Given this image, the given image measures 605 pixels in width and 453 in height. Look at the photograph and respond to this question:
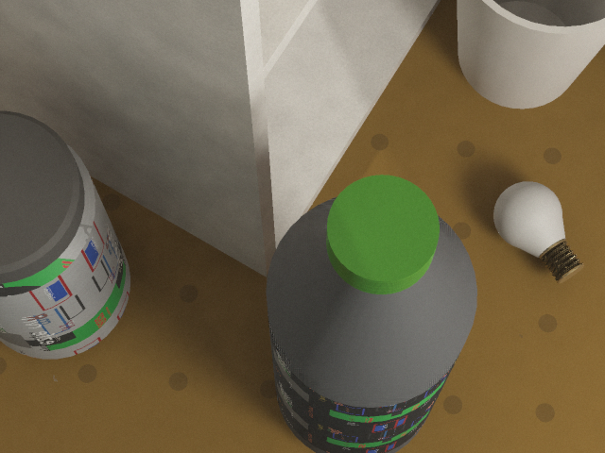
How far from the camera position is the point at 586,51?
1.702ft

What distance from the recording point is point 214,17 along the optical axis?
0.344 m

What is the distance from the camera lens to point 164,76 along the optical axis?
40.6 centimetres

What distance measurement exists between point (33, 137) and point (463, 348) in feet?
0.680

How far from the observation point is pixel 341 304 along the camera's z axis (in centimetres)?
37.3

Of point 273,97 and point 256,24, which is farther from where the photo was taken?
point 273,97

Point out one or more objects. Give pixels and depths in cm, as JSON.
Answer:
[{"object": "bulb", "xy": [536, 226], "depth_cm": 54.1}]

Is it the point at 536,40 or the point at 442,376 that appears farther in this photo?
the point at 536,40

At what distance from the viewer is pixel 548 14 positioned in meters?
0.596

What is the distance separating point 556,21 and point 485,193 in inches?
3.52

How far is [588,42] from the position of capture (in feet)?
1.660

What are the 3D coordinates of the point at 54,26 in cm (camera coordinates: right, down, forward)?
(-8.0, -6.5, 42.3)

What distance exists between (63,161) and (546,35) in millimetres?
186

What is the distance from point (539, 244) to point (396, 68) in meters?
0.107

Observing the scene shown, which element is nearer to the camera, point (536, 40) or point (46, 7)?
point (46, 7)

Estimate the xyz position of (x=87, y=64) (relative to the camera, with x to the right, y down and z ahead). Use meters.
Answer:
(-0.072, -0.054, 0.439)

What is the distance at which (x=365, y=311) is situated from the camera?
37.1 cm

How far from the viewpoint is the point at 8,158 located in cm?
44.5
